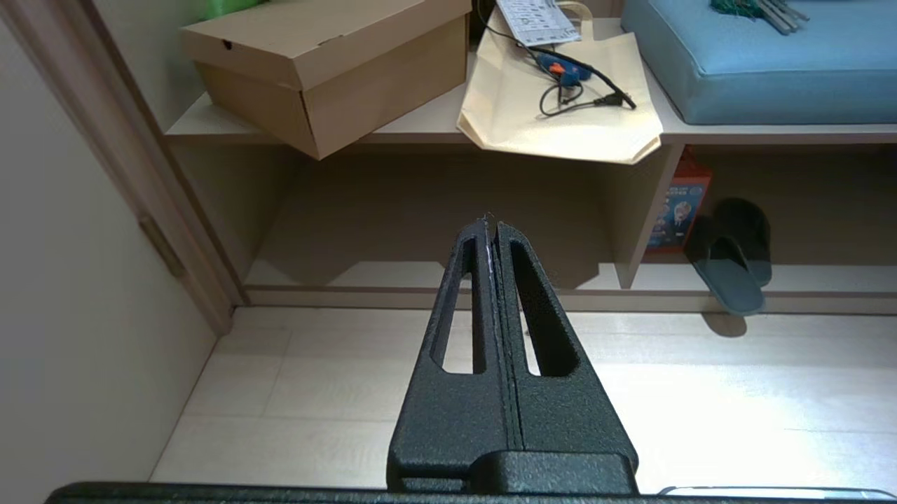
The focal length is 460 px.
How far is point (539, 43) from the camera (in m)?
0.857
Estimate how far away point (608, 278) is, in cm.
95.0
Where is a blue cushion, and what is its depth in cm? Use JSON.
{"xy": [743, 74], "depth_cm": 64.2}
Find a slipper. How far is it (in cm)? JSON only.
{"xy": [715, 254], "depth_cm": 95.3}
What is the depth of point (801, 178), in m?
1.163
